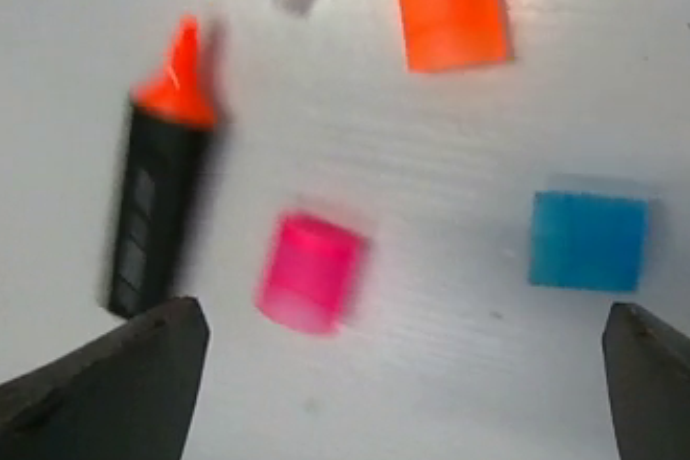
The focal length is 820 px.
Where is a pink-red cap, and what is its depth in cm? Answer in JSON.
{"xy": [310, 281], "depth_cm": 24.6}
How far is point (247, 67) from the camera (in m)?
0.247
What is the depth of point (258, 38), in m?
0.244
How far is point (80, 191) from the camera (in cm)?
27.3
